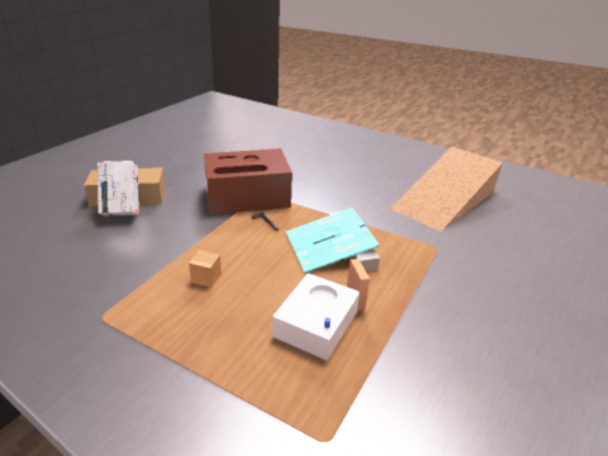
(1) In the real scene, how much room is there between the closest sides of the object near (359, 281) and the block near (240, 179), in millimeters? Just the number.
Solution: 223
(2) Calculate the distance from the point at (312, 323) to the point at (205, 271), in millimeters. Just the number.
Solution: 166
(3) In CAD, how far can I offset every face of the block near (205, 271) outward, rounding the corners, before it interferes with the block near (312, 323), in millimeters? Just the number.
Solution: 114
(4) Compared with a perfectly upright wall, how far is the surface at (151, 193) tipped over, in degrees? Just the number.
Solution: 0
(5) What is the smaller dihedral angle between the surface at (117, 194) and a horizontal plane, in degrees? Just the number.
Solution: 52
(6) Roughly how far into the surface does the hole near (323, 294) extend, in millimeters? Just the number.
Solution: 9
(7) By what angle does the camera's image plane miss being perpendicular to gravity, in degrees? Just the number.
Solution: 57
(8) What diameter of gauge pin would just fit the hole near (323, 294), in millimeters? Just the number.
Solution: 35
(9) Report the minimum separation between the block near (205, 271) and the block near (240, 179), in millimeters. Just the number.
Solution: 147
